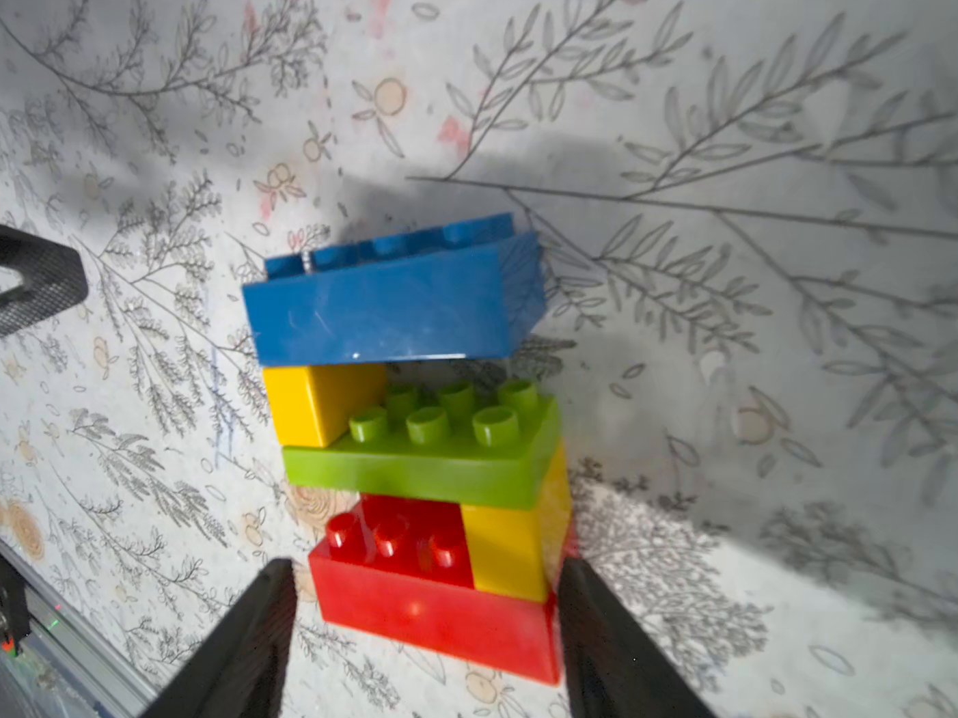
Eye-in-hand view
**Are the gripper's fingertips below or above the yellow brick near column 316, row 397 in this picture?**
Below.

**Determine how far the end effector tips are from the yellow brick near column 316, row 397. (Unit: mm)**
About 45 mm.

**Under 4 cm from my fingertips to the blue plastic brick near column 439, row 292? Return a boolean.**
False

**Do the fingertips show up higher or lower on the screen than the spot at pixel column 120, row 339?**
Lower.

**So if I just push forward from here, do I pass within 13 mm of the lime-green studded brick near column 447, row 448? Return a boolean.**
False

